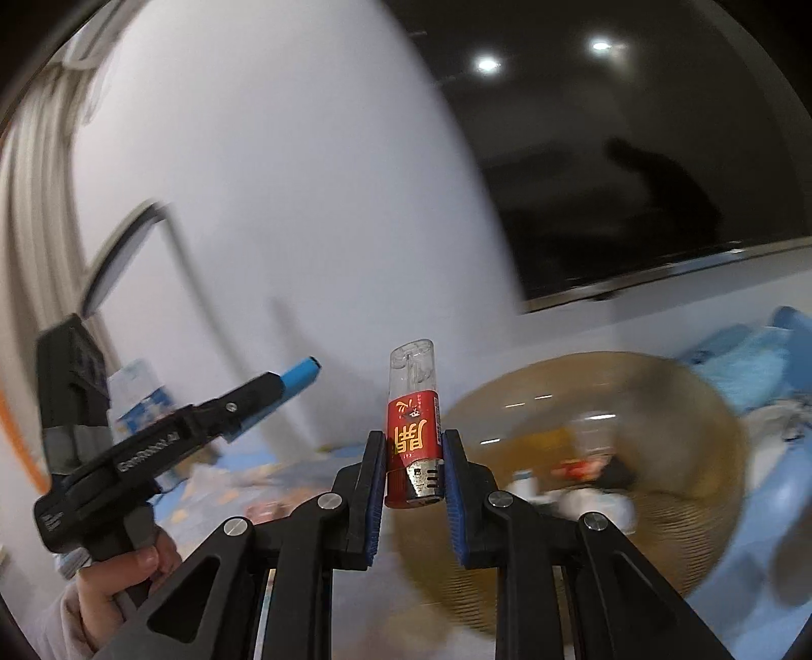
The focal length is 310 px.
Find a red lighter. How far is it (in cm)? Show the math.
Location: (412, 436)
Edge pixels: (385, 424), (440, 424)
Span in pixels = 440 - 385 = 55 px
Physical span ~ 2.2 cm
Distance = focal length * physical span / span in pixels = 310 * 2.2 / 55 = 12.4 cm
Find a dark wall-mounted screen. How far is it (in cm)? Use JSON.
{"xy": [635, 168], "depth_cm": 14.3}
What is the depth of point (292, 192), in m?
0.290
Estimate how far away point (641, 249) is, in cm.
15.8
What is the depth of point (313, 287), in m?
0.336
